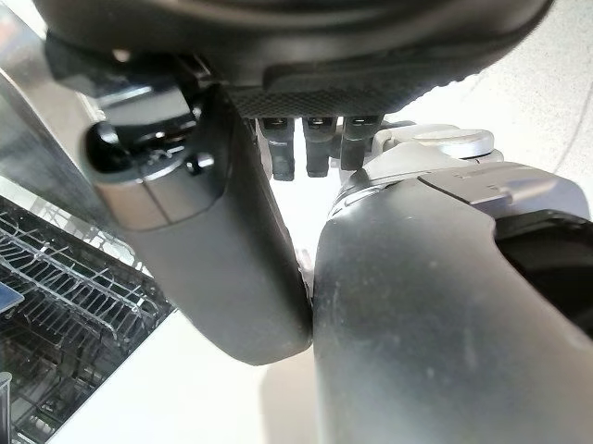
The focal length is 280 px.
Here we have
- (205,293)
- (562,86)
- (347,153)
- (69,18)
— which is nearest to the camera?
(69,18)

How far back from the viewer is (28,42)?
150mm

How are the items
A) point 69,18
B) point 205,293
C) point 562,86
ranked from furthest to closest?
point 562,86
point 205,293
point 69,18

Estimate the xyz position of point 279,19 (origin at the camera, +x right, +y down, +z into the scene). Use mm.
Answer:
(-2, -31, 41)

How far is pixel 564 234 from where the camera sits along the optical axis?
67mm

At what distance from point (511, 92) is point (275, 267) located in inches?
28.38

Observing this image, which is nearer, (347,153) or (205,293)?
(205,293)

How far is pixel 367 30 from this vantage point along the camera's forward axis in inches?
1.65

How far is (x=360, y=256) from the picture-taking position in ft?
0.23

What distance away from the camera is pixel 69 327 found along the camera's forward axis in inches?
21.09

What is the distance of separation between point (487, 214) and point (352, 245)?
1.48 inches

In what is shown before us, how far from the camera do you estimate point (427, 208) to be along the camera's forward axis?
76 mm

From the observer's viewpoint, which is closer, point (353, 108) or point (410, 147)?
point (353, 108)

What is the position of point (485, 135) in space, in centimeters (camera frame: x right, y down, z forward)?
(14.5, -7.4, 21.5)

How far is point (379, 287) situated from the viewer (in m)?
0.06

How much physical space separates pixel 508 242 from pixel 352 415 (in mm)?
54

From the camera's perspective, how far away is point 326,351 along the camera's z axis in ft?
0.21

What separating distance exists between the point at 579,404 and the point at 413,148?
17.8 centimetres

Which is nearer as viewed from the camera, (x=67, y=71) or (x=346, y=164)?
(x=67, y=71)

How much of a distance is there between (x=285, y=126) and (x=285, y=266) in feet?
0.27

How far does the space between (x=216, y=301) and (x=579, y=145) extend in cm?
84.2

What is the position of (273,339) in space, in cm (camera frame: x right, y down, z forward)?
(-0.6, 2.9, 7.5)

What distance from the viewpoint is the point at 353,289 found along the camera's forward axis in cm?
6.4
